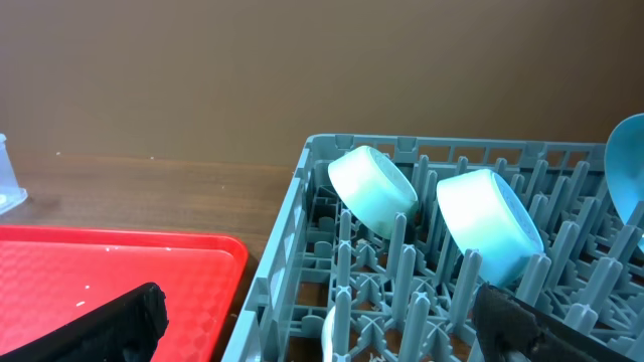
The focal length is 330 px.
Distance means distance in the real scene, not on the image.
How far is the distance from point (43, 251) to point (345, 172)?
0.380 metres

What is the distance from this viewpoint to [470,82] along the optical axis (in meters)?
0.542

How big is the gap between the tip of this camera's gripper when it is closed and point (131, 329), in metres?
0.048

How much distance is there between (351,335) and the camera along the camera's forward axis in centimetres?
28.3

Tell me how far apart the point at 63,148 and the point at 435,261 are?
2.476ft

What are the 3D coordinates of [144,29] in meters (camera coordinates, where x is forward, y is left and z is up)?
(0.557, 0.300, 0.259)

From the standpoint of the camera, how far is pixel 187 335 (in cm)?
29.4

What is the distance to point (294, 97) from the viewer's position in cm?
58.2

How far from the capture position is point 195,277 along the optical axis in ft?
1.181

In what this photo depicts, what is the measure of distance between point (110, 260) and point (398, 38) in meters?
0.515

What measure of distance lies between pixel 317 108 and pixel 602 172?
0.437 meters

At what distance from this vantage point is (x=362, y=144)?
500 millimetres

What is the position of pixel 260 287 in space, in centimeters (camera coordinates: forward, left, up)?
(22.4, 4.0, -7.4)

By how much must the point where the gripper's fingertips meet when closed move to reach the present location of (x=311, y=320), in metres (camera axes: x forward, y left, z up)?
(0.182, 0.006, -0.084)

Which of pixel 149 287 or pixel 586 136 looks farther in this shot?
pixel 586 136

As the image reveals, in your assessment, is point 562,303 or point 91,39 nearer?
point 562,303

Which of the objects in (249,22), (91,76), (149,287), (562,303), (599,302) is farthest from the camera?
(91,76)

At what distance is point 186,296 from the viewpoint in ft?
1.103

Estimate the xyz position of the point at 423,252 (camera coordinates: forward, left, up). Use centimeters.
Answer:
(38.3, -12.3, -8.5)

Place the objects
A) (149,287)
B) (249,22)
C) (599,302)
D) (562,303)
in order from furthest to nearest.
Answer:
(249,22), (562,303), (599,302), (149,287)

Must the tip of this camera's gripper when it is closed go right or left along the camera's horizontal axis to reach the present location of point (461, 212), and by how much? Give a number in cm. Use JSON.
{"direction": "right", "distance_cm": 12.5}

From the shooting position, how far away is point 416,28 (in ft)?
1.686

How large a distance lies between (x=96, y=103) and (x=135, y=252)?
392 millimetres

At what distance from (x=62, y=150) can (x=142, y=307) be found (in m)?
0.785

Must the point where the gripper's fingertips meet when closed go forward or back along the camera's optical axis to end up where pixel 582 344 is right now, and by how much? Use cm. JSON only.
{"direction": "back", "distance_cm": 3.4}

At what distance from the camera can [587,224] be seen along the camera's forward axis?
0.367 metres
